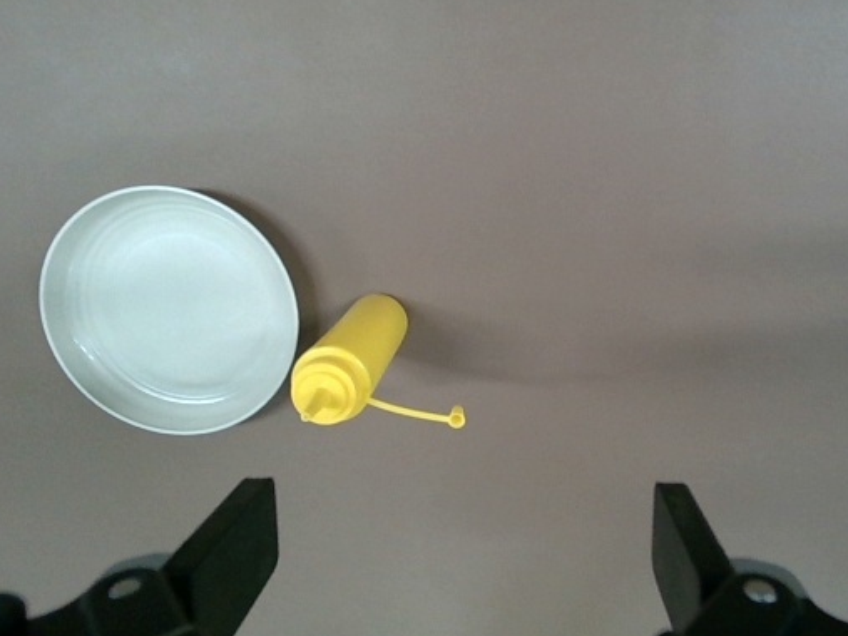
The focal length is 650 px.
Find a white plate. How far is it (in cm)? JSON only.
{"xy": [168, 302], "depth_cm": 51.0}
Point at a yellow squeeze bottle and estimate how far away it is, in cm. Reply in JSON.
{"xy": [338, 372], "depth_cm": 37.1}
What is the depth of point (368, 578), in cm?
56.5
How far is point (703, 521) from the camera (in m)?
0.125
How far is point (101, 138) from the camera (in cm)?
48.9
